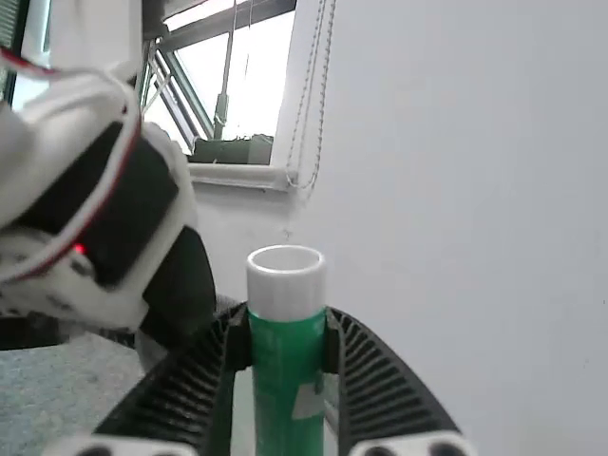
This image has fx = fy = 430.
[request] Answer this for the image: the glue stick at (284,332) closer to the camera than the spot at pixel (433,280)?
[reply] yes
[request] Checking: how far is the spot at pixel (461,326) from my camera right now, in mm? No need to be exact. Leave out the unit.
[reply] 425
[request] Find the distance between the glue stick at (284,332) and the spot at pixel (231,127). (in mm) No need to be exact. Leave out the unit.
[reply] 1031
